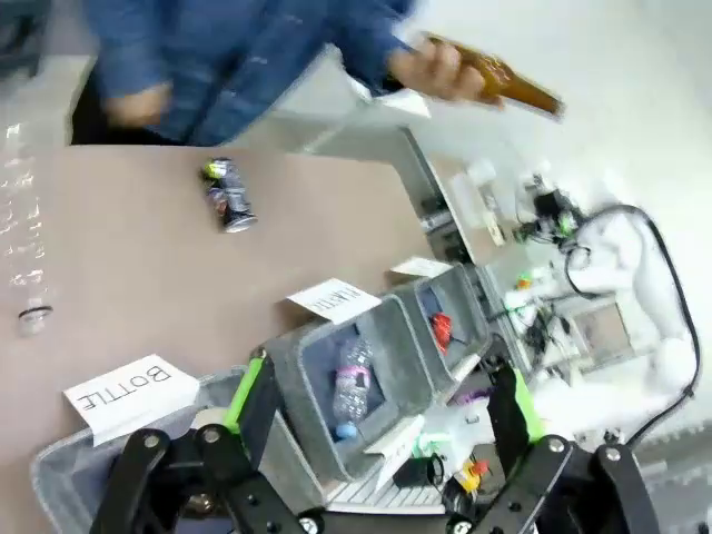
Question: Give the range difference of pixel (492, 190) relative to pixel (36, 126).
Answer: approx. 130 cm

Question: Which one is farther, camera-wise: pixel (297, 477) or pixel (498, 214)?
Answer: pixel (498, 214)

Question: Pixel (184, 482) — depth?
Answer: approx. 9 cm

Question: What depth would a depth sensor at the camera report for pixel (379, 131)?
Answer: approx. 332 cm

